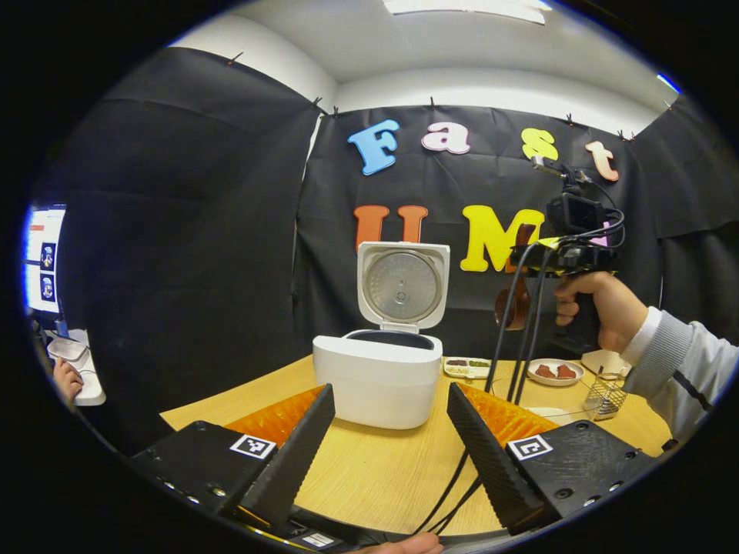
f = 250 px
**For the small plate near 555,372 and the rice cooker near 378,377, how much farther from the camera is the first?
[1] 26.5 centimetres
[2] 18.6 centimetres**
2

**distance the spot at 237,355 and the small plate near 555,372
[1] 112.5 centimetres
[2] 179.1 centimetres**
1

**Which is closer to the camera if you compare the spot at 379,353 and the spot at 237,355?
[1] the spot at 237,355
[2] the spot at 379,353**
2

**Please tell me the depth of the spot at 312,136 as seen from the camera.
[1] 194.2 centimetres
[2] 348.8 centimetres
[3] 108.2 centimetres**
3

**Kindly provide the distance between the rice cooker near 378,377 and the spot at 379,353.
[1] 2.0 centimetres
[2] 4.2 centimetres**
2

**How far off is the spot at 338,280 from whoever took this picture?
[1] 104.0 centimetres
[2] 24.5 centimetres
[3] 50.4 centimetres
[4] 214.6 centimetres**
1

